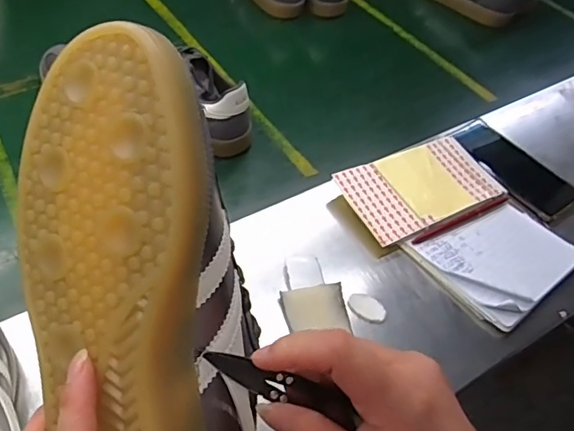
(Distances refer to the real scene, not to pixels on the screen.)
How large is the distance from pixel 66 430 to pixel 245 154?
0.518 m

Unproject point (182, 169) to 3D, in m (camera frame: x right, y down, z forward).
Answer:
(-0.042, -0.018, 0.198)

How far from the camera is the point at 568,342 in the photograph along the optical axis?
131.1cm

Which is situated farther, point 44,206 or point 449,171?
point 449,171

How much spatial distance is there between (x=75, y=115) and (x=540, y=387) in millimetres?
1327

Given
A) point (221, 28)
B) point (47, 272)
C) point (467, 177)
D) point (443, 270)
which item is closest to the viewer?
point (47, 272)

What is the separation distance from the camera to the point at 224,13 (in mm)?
945

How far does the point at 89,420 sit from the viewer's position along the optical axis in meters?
0.199

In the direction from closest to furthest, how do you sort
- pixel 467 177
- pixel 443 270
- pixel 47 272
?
pixel 47 272 → pixel 443 270 → pixel 467 177

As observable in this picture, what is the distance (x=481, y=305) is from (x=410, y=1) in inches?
28.31

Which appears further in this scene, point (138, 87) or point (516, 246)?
point (516, 246)

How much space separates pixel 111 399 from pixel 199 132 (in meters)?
0.119

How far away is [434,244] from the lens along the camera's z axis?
1.927ft

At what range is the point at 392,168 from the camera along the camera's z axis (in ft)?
2.059

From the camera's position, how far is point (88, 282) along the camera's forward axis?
216 mm

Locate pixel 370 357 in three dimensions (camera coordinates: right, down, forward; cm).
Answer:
(3.4, 5.9, 21.8)

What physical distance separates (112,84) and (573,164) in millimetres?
656

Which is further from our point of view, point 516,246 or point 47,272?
point 516,246

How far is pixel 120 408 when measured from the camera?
8.25 inches

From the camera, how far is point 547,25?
0.959 m

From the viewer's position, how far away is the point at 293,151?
0.696 meters

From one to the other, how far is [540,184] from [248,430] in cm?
60.7

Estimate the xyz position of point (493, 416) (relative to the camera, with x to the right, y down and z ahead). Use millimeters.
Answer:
(458, 450, 1225)
